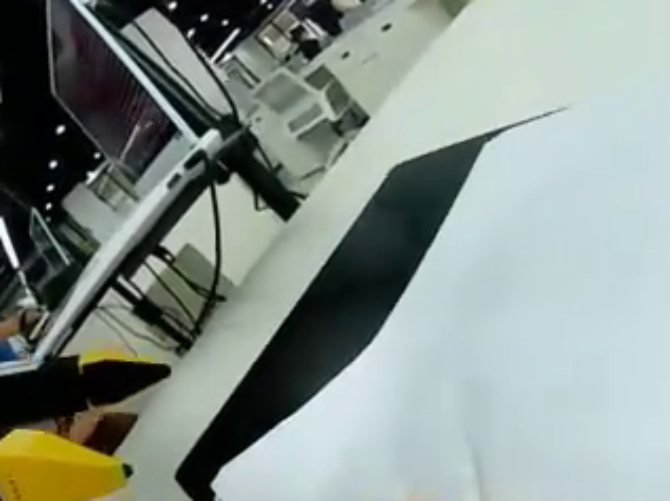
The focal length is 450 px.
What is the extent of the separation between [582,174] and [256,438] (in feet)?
0.747

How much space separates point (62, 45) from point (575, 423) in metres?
0.570

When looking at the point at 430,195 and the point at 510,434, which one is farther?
the point at 430,195

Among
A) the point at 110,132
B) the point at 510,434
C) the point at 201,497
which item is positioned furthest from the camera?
the point at 110,132

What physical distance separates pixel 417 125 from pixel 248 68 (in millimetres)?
5106

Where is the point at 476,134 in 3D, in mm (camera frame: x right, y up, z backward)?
(116, 96, -344)

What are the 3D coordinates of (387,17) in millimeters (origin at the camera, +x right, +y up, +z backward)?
(364, 1397, -2422)

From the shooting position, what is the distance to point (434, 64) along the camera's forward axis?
647 mm

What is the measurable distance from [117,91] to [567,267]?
0.440 meters

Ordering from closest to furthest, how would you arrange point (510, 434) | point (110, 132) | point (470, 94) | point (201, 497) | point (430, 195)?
point (510, 434) < point (201, 497) < point (430, 195) < point (470, 94) < point (110, 132)

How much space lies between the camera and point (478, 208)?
0.258 m

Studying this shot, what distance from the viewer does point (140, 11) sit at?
13.993ft

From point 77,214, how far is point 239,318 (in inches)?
216.43

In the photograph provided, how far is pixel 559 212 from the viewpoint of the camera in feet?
0.654

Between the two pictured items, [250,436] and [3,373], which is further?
[250,436]

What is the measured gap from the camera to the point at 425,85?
58.0 cm

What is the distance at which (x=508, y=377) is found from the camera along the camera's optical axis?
15.1cm

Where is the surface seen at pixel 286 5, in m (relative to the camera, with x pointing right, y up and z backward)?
(-0.450, 2.987, -4.817)

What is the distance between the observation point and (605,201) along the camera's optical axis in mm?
179

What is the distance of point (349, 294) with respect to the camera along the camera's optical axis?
0.289 metres

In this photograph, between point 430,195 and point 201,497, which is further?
point 430,195

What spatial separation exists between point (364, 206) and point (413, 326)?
19.1 cm

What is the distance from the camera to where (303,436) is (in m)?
0.204
